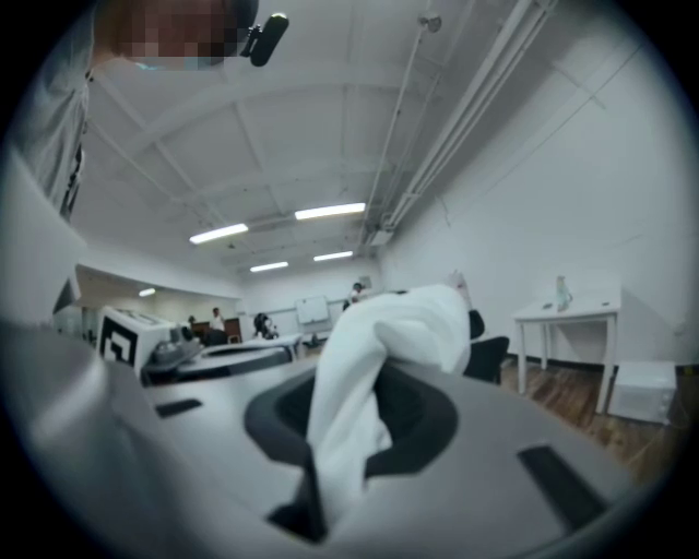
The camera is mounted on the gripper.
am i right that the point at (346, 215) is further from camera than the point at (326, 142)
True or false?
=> true
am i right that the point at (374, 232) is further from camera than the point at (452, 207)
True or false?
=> true
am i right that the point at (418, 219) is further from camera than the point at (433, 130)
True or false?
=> true
